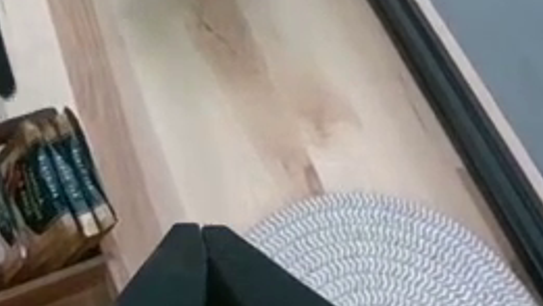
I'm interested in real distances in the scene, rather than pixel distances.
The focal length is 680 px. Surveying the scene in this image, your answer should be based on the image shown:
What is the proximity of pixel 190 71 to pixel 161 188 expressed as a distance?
88 mm

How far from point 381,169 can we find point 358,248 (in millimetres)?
61

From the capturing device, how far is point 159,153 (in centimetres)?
41.2

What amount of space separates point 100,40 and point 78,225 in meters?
0.176

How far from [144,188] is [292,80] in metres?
0.128

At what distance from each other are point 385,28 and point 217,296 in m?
0.432

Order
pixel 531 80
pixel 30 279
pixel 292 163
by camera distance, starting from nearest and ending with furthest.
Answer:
pixel 30 279
pixel 292 163
pixel 531 80

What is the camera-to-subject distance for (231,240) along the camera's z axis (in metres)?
0.102

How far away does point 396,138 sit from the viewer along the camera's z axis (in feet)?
1.497

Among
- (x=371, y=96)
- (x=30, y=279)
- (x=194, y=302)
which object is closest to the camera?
(x=194, y=302)

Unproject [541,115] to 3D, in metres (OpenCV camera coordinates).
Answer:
(0.572, -0.083, 1.611)

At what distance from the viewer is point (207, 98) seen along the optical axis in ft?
1.439

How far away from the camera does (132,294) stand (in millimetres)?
78

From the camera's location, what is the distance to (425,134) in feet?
1.519

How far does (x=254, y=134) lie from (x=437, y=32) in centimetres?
15.3

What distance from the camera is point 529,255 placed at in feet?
1.401

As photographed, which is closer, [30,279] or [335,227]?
[30,279]

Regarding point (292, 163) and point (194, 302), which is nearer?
point (194, 302)

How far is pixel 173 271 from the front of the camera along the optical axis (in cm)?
8.6

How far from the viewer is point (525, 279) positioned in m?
0.426

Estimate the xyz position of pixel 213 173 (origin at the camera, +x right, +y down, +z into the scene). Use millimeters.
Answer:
(-37, 13, 414)

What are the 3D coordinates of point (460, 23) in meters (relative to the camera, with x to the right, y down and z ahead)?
(0.429, -0.303, 1.690)
